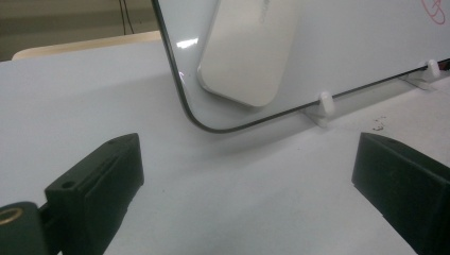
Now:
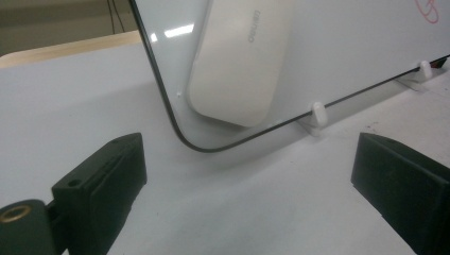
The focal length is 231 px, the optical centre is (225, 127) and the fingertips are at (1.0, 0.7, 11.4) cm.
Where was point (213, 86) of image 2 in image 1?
[225, 65]
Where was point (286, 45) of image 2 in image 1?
[295, 29]
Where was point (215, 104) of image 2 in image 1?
[226, 82]
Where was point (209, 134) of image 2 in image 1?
[219, 115]
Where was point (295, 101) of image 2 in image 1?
[303, 89]
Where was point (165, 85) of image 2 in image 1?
[177, 65]
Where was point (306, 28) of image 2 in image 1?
[314, 20]
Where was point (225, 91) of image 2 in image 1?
[236, 70]
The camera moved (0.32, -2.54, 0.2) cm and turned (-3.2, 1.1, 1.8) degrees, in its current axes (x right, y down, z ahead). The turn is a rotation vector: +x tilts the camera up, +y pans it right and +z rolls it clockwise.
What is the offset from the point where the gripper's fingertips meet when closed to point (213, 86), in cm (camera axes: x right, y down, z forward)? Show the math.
Same point in image 1: (225, 65)
Lens distortion: small
With the camera's turn undone = (225, 65) rotated by (3.2, -1.1, -1.8) degrees = (218, 51)
Parallax in y = 51 − 86 = -35 px
Pixels from centre = 51 − 127 = -76 px
Depth = (focal length × move down − pixels from centre × move ahead) ÷ parallax = (231 × (-2.54) − (-76) × 0.2) ÷ (-35) = (-586.74 − (-15.2)) ÷ (-35) = -571.54 ÷ (-35) = 16.3 cm
Right of the camera = (x − centre x) × depth ÷ focal length = (213 − 225) × 16.3 ÷ 231 = -0.8 cm
Down from the camera = (y − centre y) × depth ÷ focal length = (86 − 127) × 16.3 ÷ 231 = -2.9 cm
From the fingertips = (right, down, depth) − fingertips = (-0.8, -2.9, 16.3) − (1.0, 0.7, 11.4) = (-1.8, -3.6, 4.9) cm
Is that point where the fingertips would close? no
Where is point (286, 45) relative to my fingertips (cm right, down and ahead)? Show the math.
Same point in image 1: (295, 29)
Lens distortion: small
With the camera's turn undone = (295, 29) rotated by (3.2, -1.1, -1.8) degrees = (289, 12)
Parallax in y = 12 − 45 = -33 px
Pixels from centre = 12 − 127 = -115 px
Depth = (focal length × move down − pixels from centre × move ahead) ÷ parallax = (231 × (-2.54) − (-115) × 0.2) ÷ (-33) = (-586.74 − (-23)) ÷ (-33) = -563.74 ÷ (-33) = 17.1 cm
Right of the camera = (x − centre x) × depth ÷ focal length = (286 − 225) × 17.1 ÷ 231 = 4.5 cm
Down from the camera = (y − centre y) × depth ÷ focal length = (45 − 127) × 17.1 ÷ 231 = -6.1 cm
From the fingertips = (right, down, depth) − fingertips = (4.5, -6.1, 17.1) − (1.0, 0.7, 11.4) = (3.5, -6.8, 5.7) cm
Is that point where the fingertips would close? no
